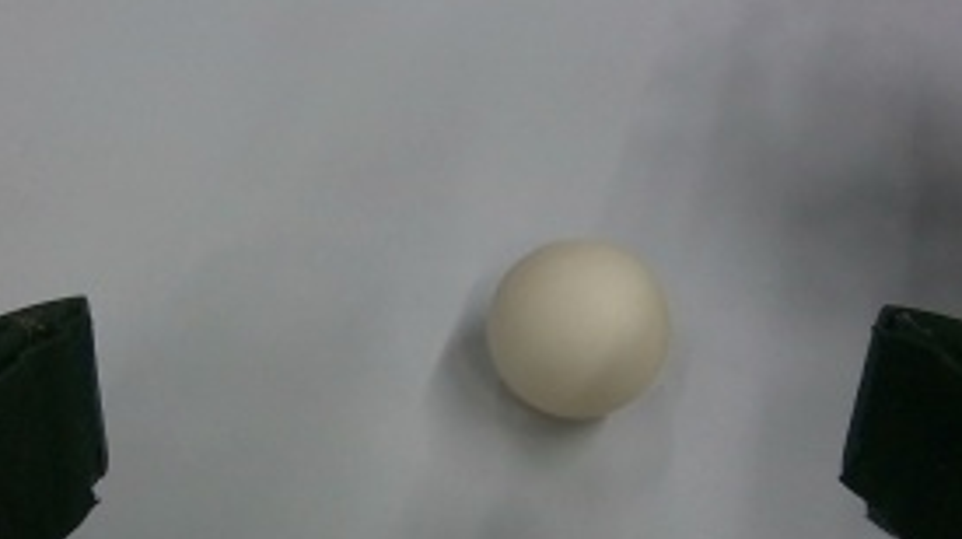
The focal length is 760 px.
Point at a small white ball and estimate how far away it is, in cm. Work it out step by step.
Location: (578, 316)
Endpoints: (487, 330), (666, 330)
Size in pixels = 666 - 487 = 179 px
Actual size ≈ 3.9 cm
Distance from the camera = focal length · actual size / size in pixels = 760 · 3.9 / 179 = 16.6 cm
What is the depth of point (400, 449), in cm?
17.7
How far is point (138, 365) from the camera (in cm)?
18.7
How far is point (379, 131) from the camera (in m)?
0.238
